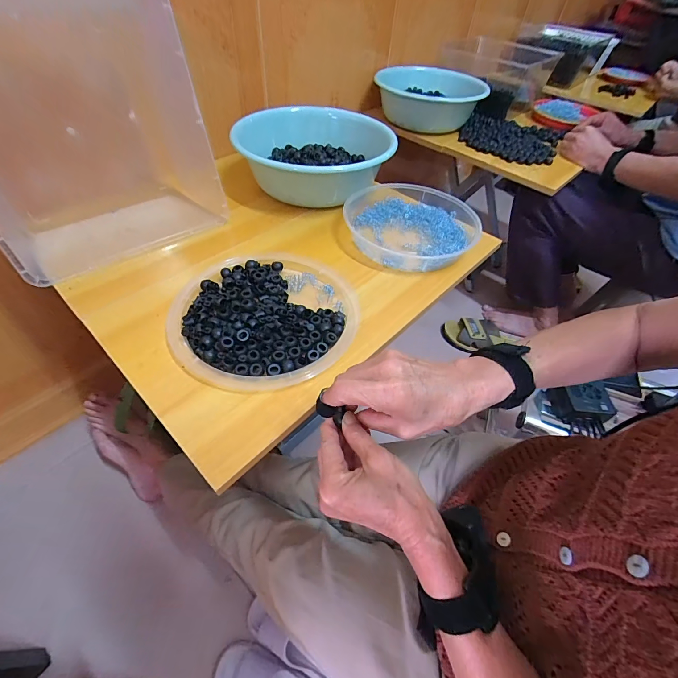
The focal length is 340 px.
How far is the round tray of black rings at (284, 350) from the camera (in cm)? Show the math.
Edges: (166, 324), (359, 324)
Real size ≈ 25.6 cm
Apparent size = 359 - 166 = 193 px
Depth = focal length · real size / apparent size = 340 · 25.6 / 193 = 45.1 cm
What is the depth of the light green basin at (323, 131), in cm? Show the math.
Edges: (229, 140), (398, 140)
Real size ≈ 33.1 cm
Apparent size = 398 - 229 = 169 px
Depth = focal length · real size / apparent size = 340 · 33.1 / 169 = 66.6 cm
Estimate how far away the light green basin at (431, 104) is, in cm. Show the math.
Edges: (373, 80), (489, 93)
Real size ≈ 32.3 cm
Apparent size = √((489 - 373)² + (93 - 80)²) = 117 px
Depth = focal length · real size / apparent size = 340 · 32.3 / 117 = 93.9 cm
